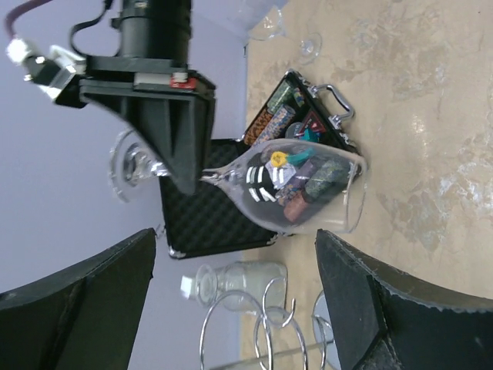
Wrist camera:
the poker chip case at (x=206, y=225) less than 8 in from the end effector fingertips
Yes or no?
no
